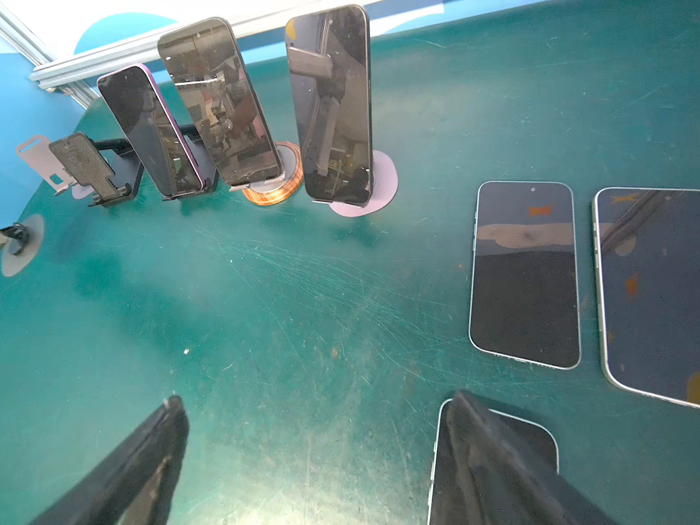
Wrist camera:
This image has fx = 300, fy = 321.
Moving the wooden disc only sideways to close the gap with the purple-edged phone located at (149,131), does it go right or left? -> Left
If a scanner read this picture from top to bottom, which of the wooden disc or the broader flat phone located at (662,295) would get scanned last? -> The broader flat phone
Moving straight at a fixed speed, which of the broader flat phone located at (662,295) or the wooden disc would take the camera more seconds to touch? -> The wooden disc
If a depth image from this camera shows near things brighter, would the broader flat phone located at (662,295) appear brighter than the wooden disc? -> Yes
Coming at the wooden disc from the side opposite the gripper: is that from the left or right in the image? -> Left
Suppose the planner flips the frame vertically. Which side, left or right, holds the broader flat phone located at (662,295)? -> Right
